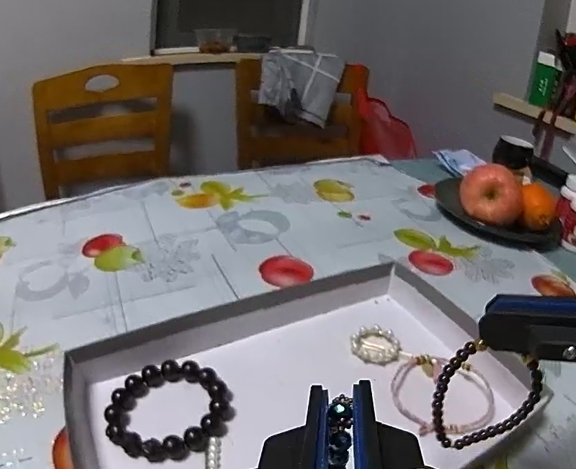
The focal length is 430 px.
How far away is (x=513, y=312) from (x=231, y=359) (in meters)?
0.22

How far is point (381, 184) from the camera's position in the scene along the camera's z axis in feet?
2.19

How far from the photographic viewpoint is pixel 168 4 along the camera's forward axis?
1.20 meters

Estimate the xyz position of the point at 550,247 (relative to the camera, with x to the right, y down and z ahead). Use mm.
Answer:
(371, 9, 523)

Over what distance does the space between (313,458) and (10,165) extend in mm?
1406

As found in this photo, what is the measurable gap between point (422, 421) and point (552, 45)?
1.14 meters

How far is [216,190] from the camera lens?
60.8cm

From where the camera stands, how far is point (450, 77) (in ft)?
4.12

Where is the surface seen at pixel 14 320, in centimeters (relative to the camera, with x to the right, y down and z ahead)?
(-26.3, 6.9, 33.7)

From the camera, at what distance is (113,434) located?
232 millimetres

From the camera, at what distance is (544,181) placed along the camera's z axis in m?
0.81

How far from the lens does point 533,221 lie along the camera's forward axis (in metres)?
0.52

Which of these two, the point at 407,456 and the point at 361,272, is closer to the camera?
the point at 407,456

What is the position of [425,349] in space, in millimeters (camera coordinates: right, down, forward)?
(113, 94, 328)

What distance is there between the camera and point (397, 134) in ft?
4.16

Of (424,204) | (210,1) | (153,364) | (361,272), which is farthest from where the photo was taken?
(210,1)

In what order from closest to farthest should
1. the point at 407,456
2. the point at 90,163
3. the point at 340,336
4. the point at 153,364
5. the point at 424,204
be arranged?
the point at 407,456 < the point at 153,364 < the point at 340,336 < the point at 424,204 < the point at 90,163

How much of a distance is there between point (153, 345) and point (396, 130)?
1.14 metres

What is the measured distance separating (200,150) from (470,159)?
0.91 m

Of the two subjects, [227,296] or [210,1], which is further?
[210,1]

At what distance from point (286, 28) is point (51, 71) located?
799mm

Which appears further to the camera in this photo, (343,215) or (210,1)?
(210,1)

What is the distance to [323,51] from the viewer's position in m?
1.41
